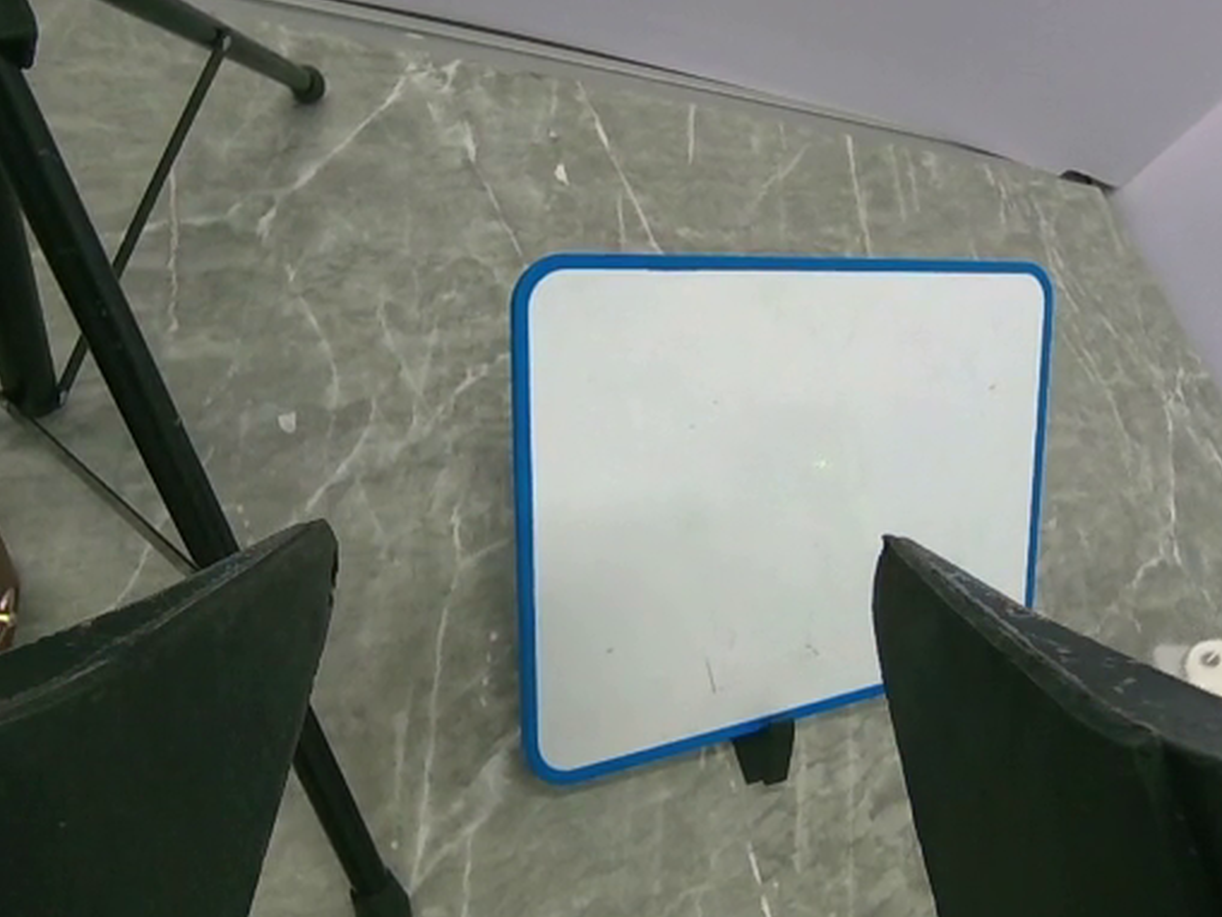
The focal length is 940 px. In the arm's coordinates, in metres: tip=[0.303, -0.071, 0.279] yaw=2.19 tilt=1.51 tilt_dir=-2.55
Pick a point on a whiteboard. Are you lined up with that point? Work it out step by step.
Whiteboard: pixel (735, 421)
Spot straight below the gripper: (348, 840)
Error right in the picture ≈ 0.118 m
Error up in the picture ≈ 0.167 m
Picture right, in the arm's axes = (cos(yaw), sin(yaw)) = (cos(2.19), sin(2.19)) = (-0.580, 0.814)
Picture up, in the arm's axes = (-sin(yaw), cos(yaw)) = (-0.814, -0.580)
Move = error right × picture right + error up × picture up = 0.118 × (-0.580, 0.814) + 0.167 × (-0.814, -0.580) = (-0.204, -0.001) m
Goal = tip + move = (0.303, -0.071) + (-0.204, -0.001) = (0.099, -0.072) m
Length of the move = √((-0.204)² + (-0.001)²) = 0.204 m
Lined up (within 0.02 m)? 0.204 ≥ 0.02, so no
